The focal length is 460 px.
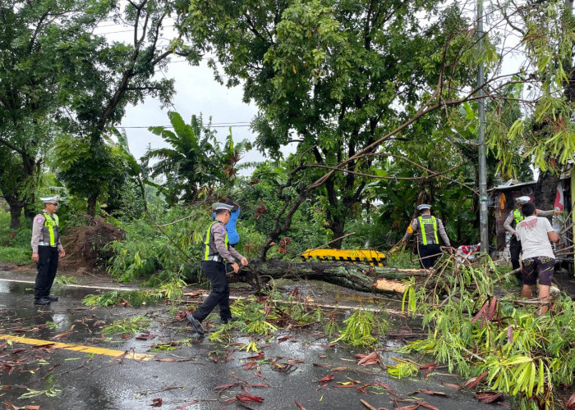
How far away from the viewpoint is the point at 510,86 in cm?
673

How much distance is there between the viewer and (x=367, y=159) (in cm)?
1205

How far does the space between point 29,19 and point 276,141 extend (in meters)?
10.6

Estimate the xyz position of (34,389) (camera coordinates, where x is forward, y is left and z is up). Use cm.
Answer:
(422, 231, -170)

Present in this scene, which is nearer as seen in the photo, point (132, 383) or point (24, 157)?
point (132, 383)

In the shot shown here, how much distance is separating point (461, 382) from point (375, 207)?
13626 mm

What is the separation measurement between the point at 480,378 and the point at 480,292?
46.5 inches

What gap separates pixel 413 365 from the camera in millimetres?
4707

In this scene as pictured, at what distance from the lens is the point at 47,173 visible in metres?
21.3

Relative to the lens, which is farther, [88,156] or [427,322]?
[88,156]

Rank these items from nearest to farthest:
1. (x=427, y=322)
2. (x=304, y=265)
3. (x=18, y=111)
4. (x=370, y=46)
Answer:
(x=427, y=322) → (x=304, y=265) → (x=370, y=46) → (x=18, y=111)

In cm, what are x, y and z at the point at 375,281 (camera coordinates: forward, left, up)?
(783, -150, -131)

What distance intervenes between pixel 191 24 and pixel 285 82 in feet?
10.3

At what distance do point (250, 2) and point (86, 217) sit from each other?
26.4ft

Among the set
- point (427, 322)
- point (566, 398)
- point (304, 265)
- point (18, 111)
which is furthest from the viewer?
point (18, 111)

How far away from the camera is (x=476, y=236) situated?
49.7ft

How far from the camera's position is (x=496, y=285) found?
5660 mm

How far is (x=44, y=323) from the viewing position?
6.73 meters

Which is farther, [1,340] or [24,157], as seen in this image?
[24,157]

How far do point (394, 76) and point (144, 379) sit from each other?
36.5ft

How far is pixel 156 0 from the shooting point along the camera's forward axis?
15.1 m

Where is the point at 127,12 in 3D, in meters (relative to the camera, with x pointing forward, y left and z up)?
(15.34, 5.32, 6.41)

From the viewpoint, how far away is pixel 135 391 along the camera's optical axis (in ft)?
13.6
